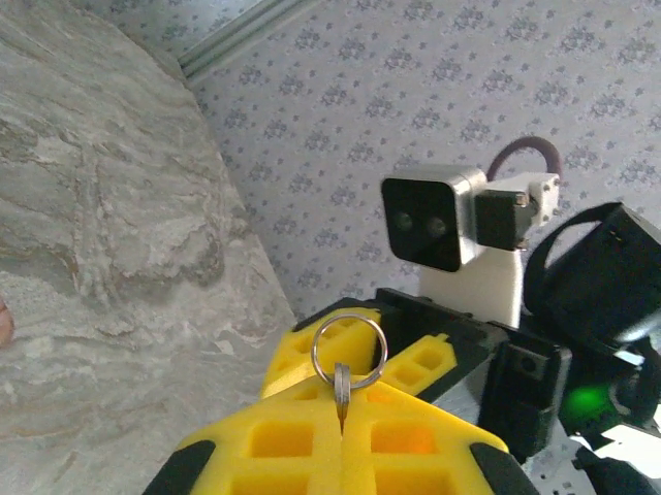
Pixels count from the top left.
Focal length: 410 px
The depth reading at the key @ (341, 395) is 7.8 centimetres.
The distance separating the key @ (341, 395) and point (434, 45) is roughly 74.0 centimetres.
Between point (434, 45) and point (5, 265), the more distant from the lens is point (434, 45).
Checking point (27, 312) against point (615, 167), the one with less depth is point (27, 312).
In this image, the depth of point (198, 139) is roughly 69.1 centimetres.
